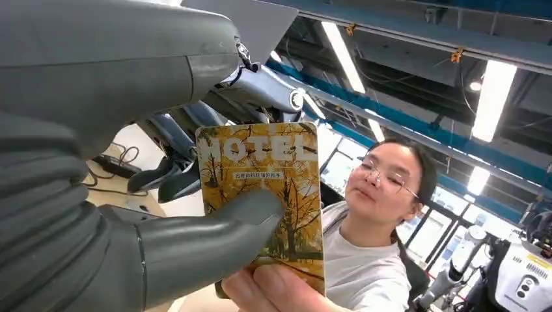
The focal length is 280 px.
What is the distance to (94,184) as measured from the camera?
0.632 m

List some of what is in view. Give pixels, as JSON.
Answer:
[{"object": "card", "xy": [270, 176]}]
